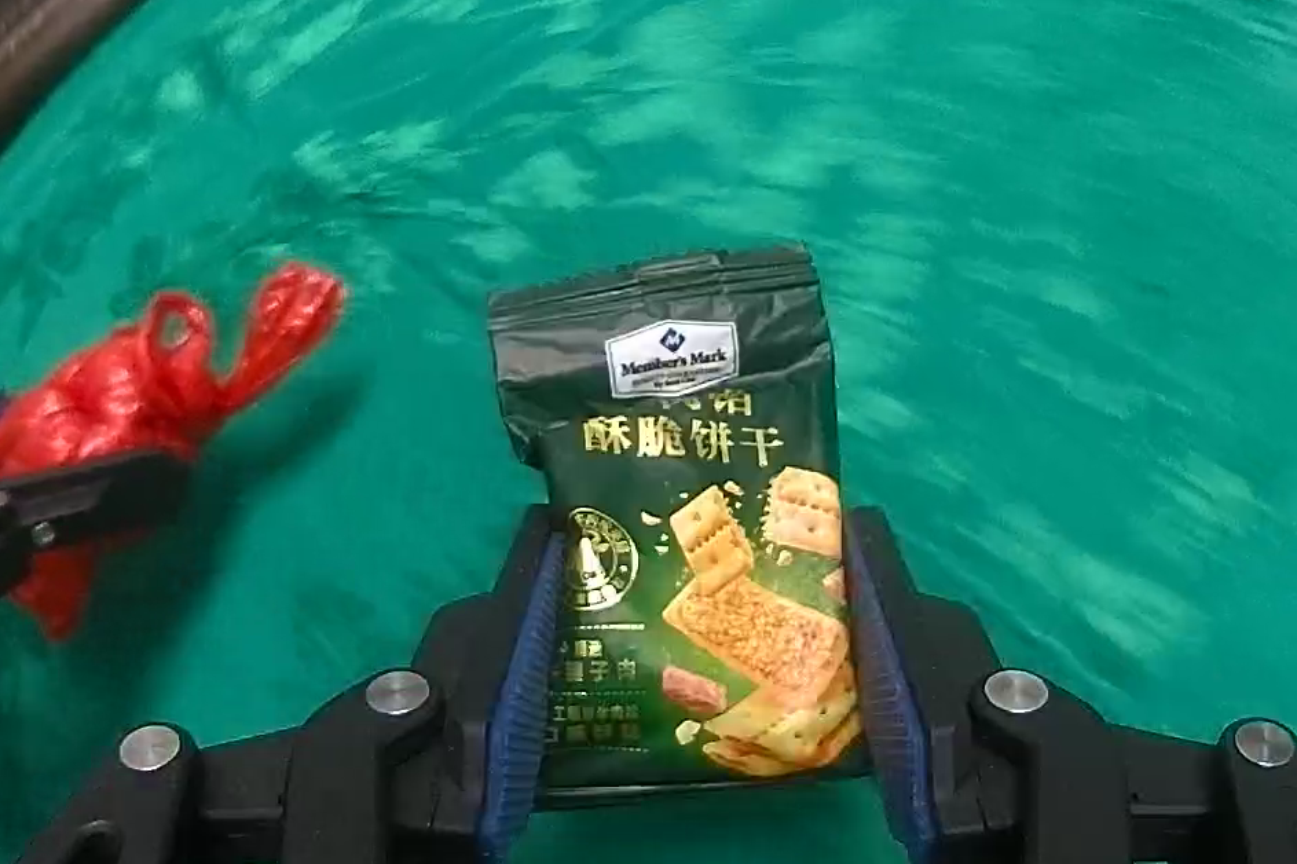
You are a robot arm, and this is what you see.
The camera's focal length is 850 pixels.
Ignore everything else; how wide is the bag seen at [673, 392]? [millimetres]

About 37 mm across.

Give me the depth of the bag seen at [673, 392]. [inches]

I'd estimate 4.6 in.

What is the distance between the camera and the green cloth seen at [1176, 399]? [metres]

0.161 m, roughly.

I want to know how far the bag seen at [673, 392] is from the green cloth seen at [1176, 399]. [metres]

Best guess: 0.114 m.

